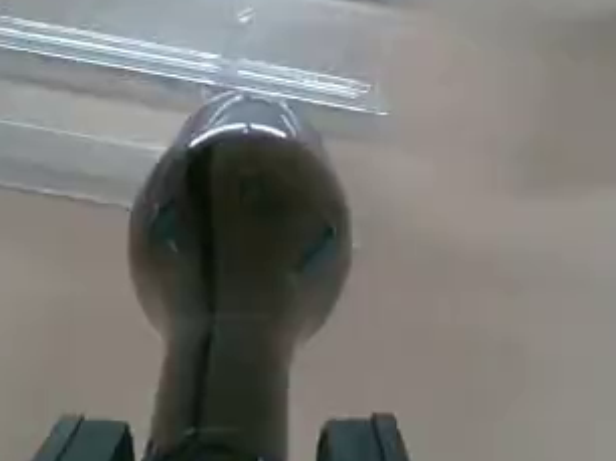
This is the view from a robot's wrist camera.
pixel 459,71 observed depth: 553 millimetres
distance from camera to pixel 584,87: 561 millimetres
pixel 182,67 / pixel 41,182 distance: 133 millimetres
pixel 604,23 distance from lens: 550 millimetres
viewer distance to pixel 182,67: 541 millimetres
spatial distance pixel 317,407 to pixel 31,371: 223 millimetres
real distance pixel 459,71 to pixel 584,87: 91 millimetres
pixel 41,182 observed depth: 557 millimetres
